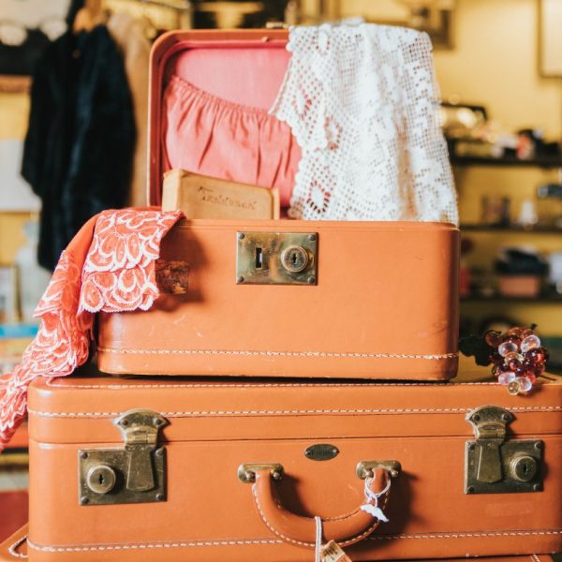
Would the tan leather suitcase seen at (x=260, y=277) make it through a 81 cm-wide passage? yep
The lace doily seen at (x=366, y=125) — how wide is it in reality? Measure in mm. about 166 mm
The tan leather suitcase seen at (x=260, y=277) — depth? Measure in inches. about 32.2 in
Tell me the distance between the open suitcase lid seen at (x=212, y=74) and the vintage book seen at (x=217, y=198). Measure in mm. about 199 mm
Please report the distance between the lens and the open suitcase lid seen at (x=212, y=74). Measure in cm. about 104.5 cm
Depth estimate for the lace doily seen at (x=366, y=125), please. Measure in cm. about 99.9 cm
